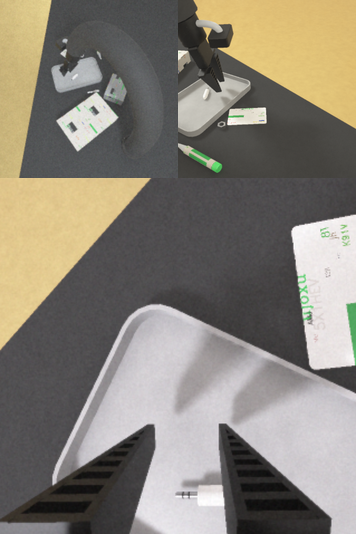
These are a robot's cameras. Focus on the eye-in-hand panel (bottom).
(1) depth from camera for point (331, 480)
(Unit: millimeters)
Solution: 129
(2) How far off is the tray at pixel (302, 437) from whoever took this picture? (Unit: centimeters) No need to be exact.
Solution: 13
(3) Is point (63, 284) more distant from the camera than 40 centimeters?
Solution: no
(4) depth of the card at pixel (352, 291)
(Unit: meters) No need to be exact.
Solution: 0.14
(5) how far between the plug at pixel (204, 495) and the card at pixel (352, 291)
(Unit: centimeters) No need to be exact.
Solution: 14
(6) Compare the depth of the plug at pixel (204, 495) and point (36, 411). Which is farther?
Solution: point (36, 411)
